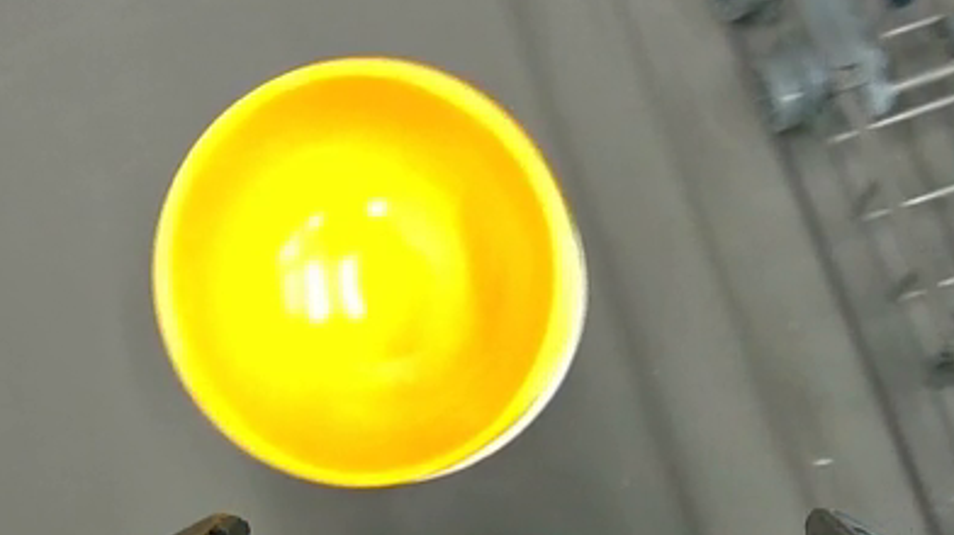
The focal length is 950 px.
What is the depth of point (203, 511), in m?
0.349
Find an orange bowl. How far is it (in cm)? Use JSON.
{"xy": [371, 263], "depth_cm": 28.0}
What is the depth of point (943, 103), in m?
0.344
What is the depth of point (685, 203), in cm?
35.0
